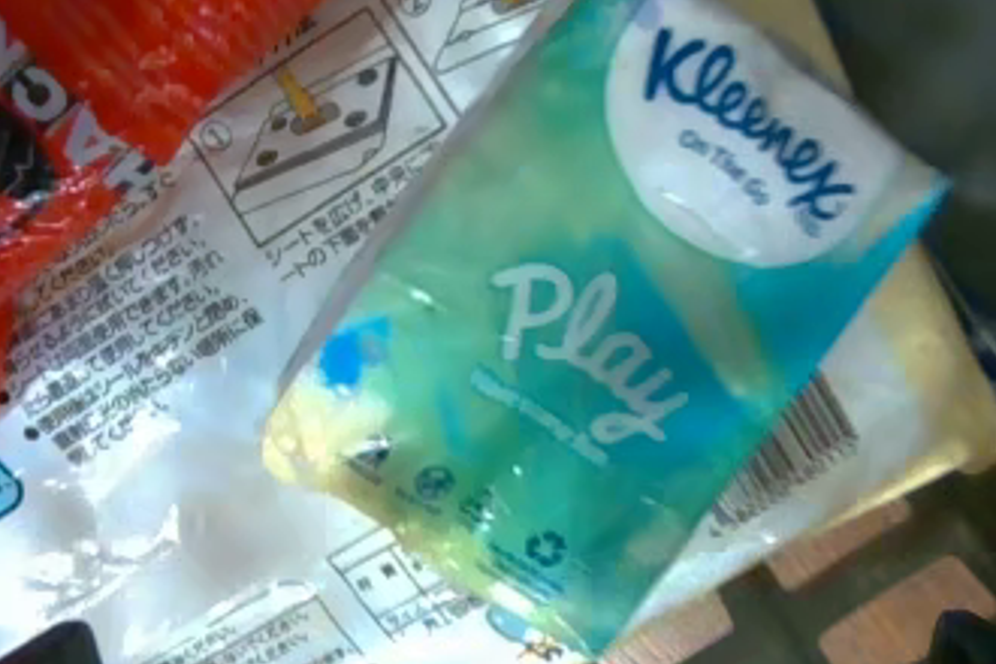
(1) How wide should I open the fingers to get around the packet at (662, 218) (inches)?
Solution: About 2 inches across.
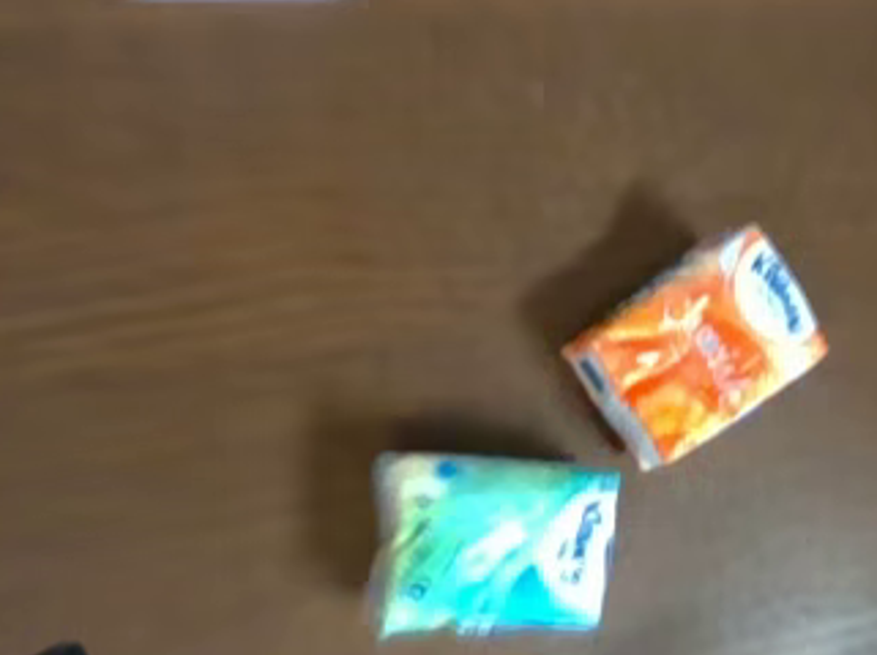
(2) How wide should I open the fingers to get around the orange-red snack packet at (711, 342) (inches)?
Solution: About 2 inches across.
